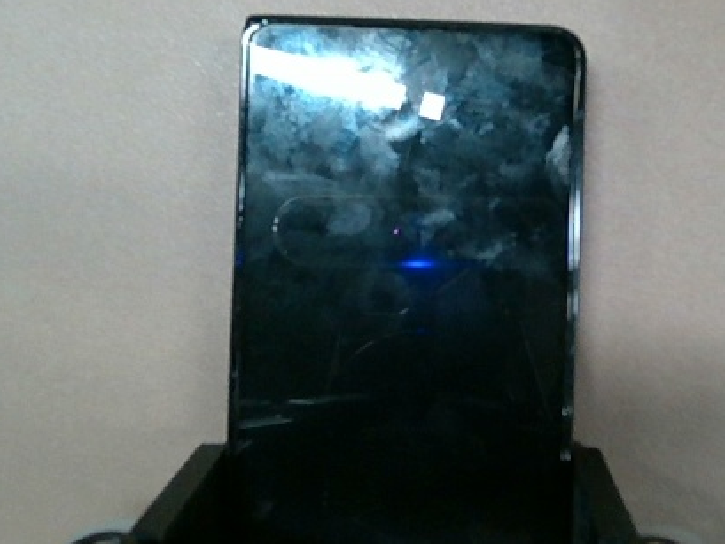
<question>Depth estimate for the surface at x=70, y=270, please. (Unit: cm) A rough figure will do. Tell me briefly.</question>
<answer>Somewhere near 17 centimeters.</answer>
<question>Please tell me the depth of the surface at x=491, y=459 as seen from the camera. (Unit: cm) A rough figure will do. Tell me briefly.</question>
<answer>Maybe 14 centimeters.</answer>
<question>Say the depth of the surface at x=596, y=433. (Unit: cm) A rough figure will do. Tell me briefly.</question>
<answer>15 centimeters or so.</answer>
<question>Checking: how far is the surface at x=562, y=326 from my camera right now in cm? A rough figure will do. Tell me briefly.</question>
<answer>Roughly 13 centimeters from the viewpoint.</answer>
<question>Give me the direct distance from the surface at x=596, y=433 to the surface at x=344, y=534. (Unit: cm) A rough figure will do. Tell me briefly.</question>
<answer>About 6 centimeters apart.</answer>
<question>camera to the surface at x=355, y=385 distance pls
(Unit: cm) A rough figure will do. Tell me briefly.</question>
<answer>The camera is 14 centimeters from the surface at x=355, y=385.</answer>
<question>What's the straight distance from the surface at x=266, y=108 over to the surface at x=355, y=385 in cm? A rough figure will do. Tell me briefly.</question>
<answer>Looks like 6 centimeters.</answer>
